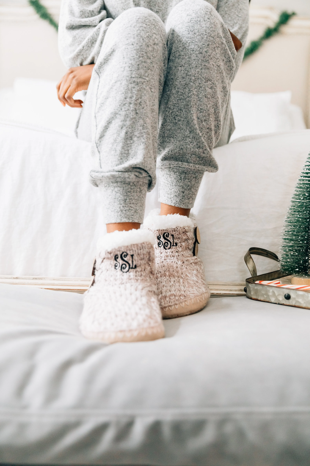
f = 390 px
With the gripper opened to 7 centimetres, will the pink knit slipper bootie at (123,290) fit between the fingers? no
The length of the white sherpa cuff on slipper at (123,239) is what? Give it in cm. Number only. 11.4
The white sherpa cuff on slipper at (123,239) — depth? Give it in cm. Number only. 77.5
